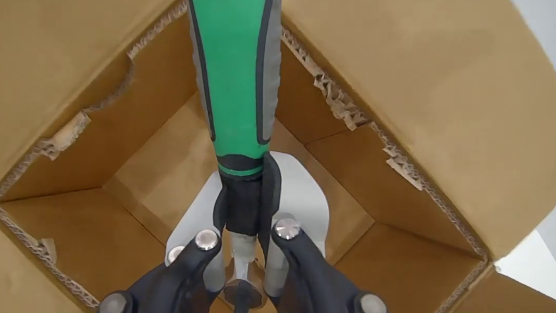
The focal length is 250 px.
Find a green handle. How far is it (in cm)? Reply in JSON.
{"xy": [233, 3], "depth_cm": 6.4}
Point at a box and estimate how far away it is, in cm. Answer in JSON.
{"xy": [439, 133], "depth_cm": 16.6}
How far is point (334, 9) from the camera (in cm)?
15.9
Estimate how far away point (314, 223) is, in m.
0.09
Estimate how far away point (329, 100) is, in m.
0.19
